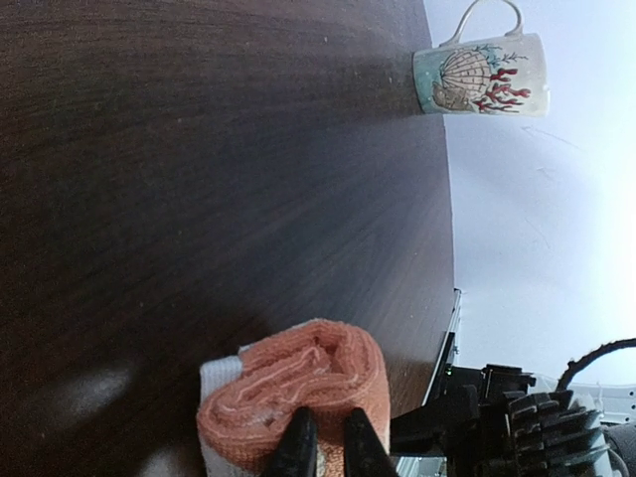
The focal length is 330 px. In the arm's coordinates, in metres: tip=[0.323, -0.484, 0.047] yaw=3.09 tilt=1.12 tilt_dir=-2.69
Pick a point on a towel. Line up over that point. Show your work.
Towel: at (323, 365)
Going straight down, the gripper lands at: (329, 421)
Offset right in the picture ≈ 0.005 m
Offset up in the picture ≈ 0.016 m
Picture right, in the arm's axes = (cos(yaw), sin(yaw)) = (cos(3.09), sin(3.09)) = (-0.999, 0.052)
Picture up, in the arm's axes = (-sin(yaw), cos(yaw)) = (-0.052, -0.999)
Move = offset right · picture right + offset up · picture up = 0.005 · (-0.999, 0.052) + 0.016 · (-0.052, -0.999) = (-0.006, -0.016) m
Target = tip + move = (0.323, -0.484) + (-0.006, -0.016) = (0.317, -0.500) m
Length of the move = √((-0.006)² + (-0.016)²) = 0.017 m
Already lined up (within 0.02 m)? 0.017 < 0.02, so yes
